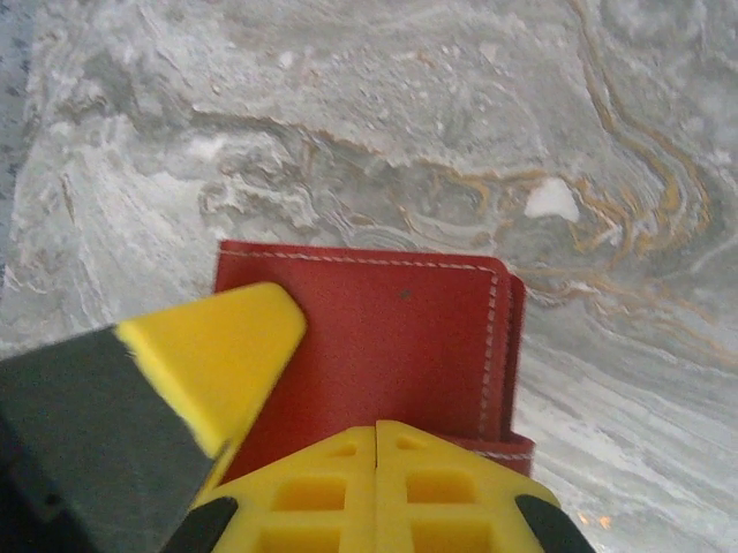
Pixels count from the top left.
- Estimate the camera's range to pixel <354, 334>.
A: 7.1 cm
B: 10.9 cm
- B
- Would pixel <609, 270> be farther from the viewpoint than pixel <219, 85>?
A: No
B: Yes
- A
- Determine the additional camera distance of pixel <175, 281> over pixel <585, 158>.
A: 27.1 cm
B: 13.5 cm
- B
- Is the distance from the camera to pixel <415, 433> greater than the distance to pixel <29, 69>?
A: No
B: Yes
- A
